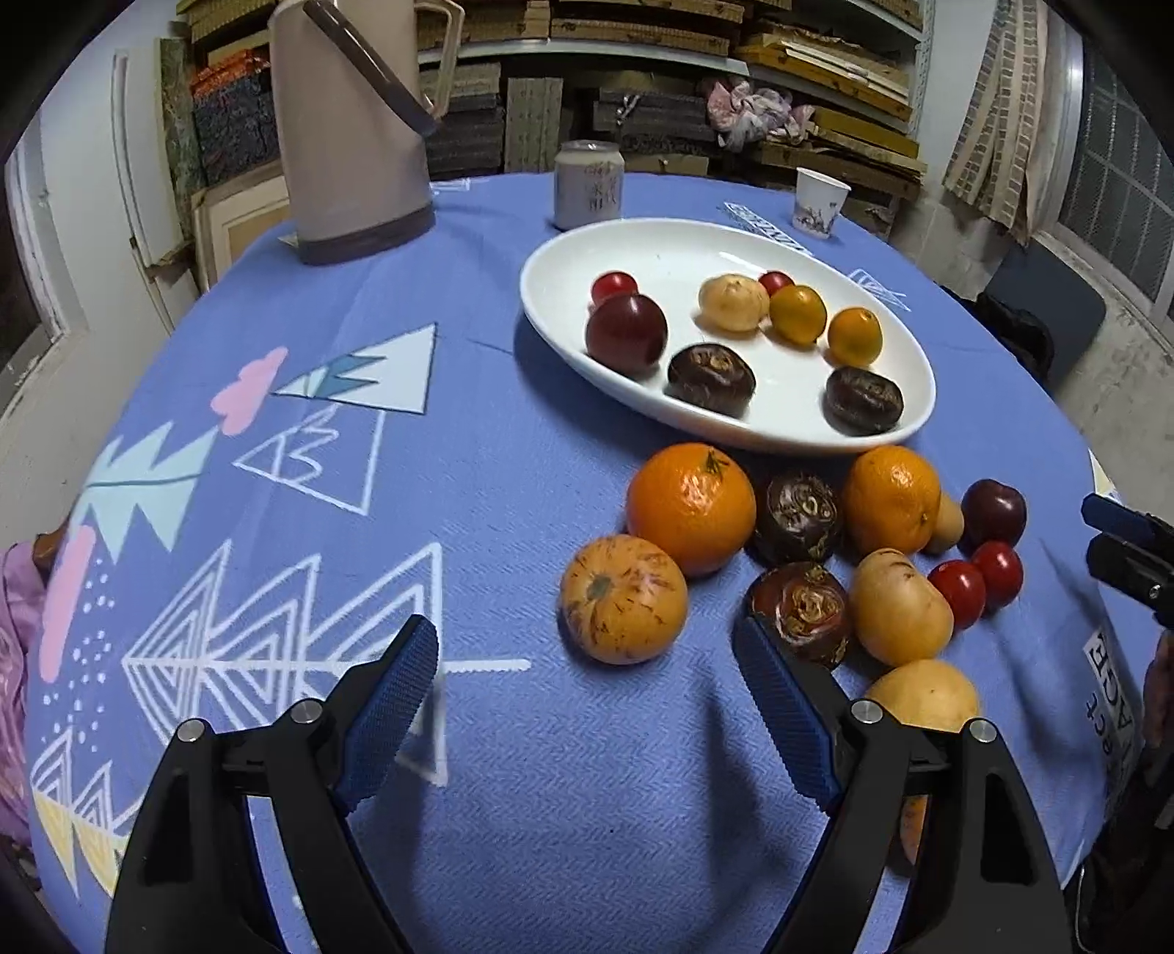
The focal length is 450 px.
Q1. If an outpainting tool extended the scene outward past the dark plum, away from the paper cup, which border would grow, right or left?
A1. Left

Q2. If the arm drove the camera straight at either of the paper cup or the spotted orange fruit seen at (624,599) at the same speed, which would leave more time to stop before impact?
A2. The paper cup

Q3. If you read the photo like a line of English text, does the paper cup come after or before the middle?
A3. After

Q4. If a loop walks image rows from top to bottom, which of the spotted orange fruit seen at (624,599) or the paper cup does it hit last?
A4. The spotted orange fruit

